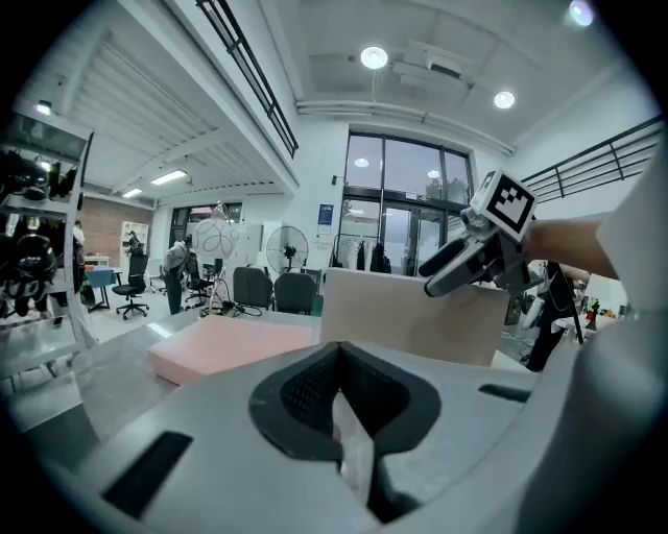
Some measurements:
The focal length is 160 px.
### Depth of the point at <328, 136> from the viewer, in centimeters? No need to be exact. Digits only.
329

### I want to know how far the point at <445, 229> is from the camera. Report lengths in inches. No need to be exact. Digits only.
134

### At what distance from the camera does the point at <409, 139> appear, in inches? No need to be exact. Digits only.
134

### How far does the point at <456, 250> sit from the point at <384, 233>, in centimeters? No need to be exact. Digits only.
353

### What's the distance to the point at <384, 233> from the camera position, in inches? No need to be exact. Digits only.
140

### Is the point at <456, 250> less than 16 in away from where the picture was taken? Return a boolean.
true

